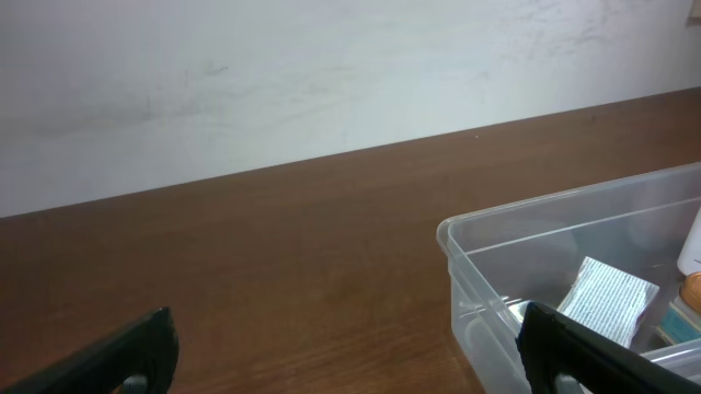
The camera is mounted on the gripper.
**whats the distance to the small bottle at [680, 326] from the gripper fingers
No need to be exact.**
Around 28 centimeters.

**fingertips—the container at [517, 245] distance? No need to be exact.**
Around 23 centimeters.

